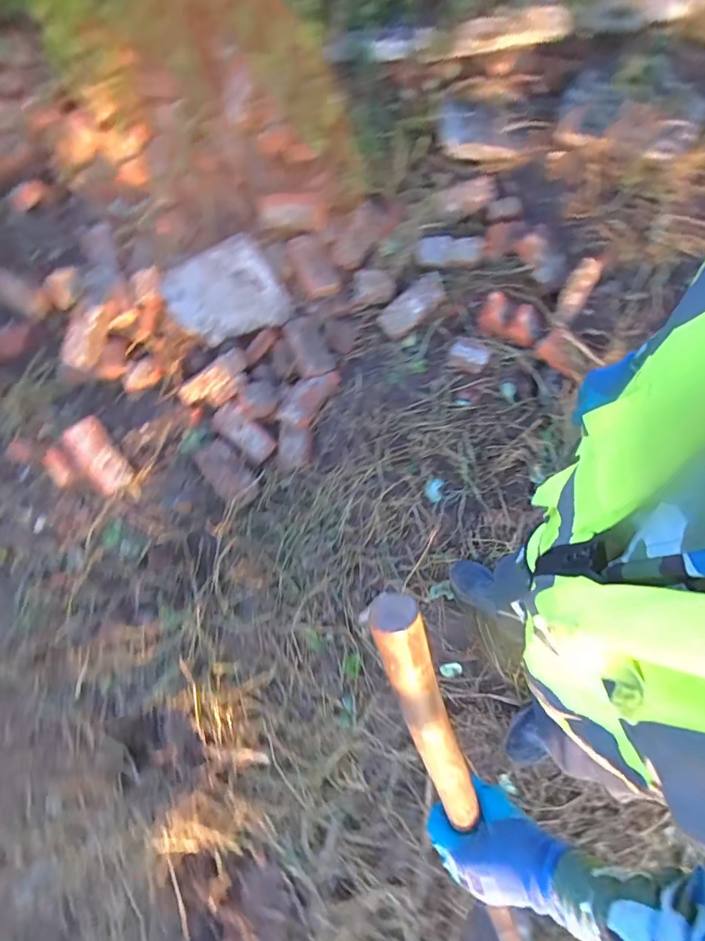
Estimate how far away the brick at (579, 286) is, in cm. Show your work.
Opposite edges: (596, 258), (558, 321)
Actual size: about 25.4 cm
Size in the image = sqrt((596 - 558)^2 + (321 - 258)^2) = 74 px
Focal length: about 470 px
Depth = focal length * actual size / size in the image = 470 * 25.4 / 74 = 161.3 cm
